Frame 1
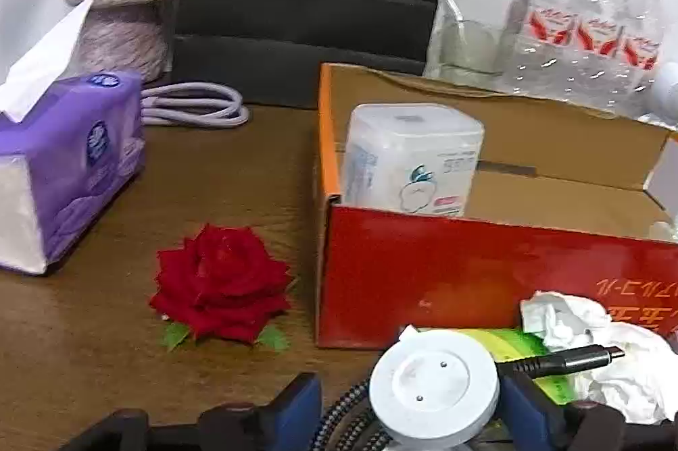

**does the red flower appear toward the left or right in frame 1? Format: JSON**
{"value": "left"}

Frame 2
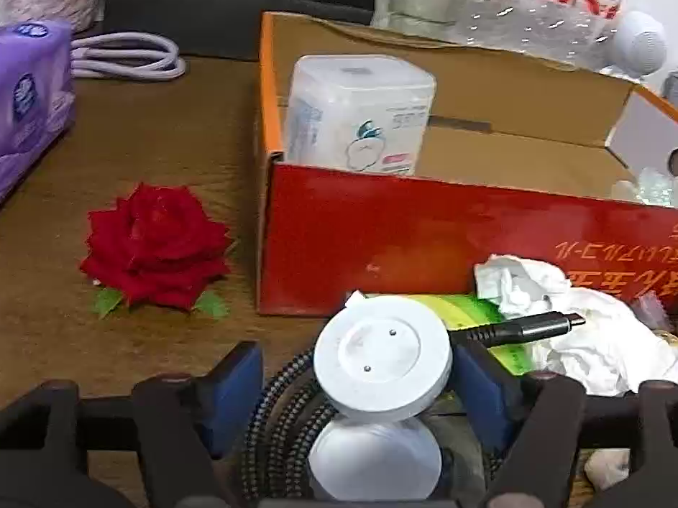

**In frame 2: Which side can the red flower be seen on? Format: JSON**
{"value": "left"}

